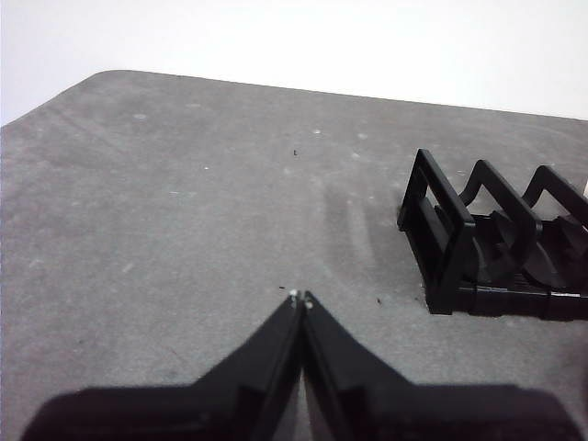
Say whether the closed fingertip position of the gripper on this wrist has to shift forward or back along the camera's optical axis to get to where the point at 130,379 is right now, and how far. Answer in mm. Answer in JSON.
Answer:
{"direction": "forward", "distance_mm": 102}

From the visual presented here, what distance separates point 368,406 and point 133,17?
2.607 ft

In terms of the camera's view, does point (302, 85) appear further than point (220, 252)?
Yes

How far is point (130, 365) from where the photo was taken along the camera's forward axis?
0.242 m

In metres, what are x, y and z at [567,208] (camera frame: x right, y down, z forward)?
(0.208, -0.010, 0.327)

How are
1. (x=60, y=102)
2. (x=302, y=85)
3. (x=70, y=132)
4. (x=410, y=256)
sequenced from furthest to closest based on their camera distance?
1. (x=302, y=85)
2. (x=60, y=102)
3. (x=70, y=132)
4. (x=410, y=256)

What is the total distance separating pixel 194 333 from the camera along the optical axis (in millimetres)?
266

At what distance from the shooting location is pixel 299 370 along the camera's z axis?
0.118 m

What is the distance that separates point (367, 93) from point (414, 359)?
0.595 m

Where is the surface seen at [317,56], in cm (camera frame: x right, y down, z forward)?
(2.9, -28.8, 73.2)

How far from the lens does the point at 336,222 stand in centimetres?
39.4

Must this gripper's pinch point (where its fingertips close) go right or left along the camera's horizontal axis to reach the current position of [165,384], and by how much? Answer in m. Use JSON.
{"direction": "left", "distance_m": 0.075}

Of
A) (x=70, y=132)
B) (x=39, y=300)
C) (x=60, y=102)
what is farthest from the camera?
(x=60, y=102)

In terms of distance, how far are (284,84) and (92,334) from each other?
60.1 cm

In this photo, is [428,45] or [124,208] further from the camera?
[428,45]

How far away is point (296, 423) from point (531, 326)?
0.191 m

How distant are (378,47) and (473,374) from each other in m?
0.607

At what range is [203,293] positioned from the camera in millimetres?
296

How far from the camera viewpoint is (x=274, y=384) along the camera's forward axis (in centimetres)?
8.2

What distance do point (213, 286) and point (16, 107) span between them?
0.694m

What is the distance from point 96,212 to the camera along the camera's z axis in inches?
14.31

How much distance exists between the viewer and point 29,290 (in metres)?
0.281

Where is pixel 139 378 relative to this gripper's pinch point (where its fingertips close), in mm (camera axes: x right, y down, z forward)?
(-91, 62, 103)

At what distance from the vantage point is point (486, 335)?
0.293 meters

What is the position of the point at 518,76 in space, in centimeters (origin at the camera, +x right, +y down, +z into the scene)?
(38.7, -25.7, 74.5)

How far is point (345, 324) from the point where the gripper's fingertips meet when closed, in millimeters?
163

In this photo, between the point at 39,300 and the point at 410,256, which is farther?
the point at 410,256
